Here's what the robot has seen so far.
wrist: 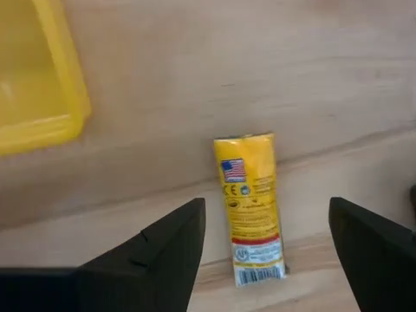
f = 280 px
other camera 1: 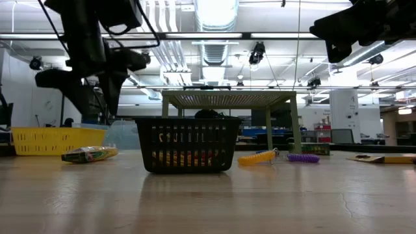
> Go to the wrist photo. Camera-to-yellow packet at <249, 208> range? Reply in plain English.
16.4cm or so.
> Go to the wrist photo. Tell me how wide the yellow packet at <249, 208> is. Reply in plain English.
3.1cm, roughly.
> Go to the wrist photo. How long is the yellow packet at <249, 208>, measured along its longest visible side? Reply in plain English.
I'd guess 9.0cm.
